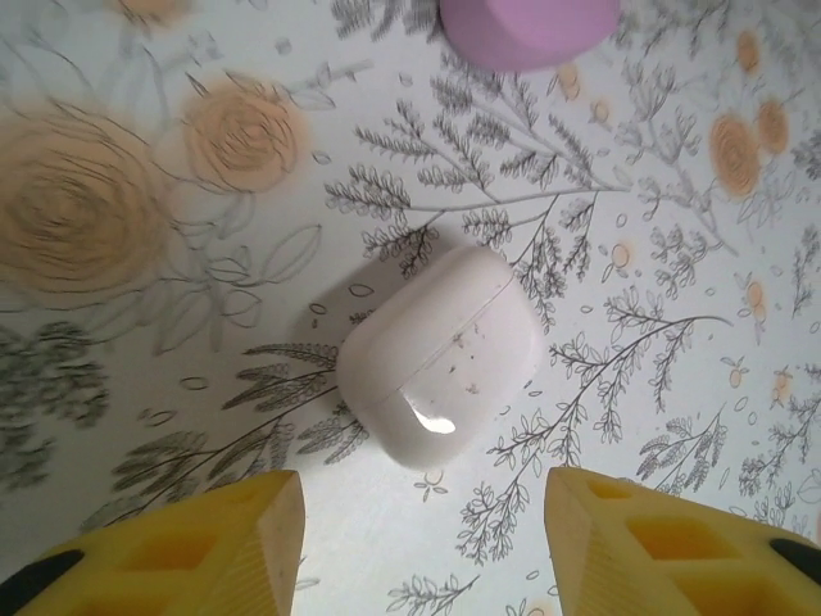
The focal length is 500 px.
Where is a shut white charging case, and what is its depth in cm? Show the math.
Position in the image: (443, 353)
Opposite edges: (365, 426), (524, 292)
Size in pixels = √((524 − 365)² + (426 − 292)²) = 208 px
Physical size ≈ 5.6 cm
Distance from the camera = focal length × physical size / size in pixels = 500 × 5.6 / 208 = 13.5 cm
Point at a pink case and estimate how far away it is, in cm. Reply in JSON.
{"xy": [526, 26], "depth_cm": 14.0}
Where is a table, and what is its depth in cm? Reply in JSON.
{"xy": [154, 334], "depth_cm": 11.3}
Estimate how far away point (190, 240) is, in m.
0.12
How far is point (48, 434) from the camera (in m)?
0.10
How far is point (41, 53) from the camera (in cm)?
10.5
